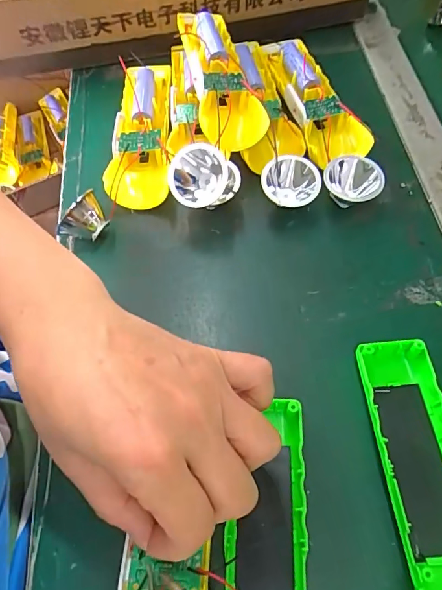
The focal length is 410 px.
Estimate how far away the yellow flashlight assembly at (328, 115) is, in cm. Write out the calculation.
Edge pixels: (291, 39), (367, 201)
Real span ≈ 15.5 cm
Span in the image = √((367 - 291)² + (201 - 39)²) = 179 px
Depth = focal length × real span / span in the image = 410 × 15.5 / 179 = 35.5 cm
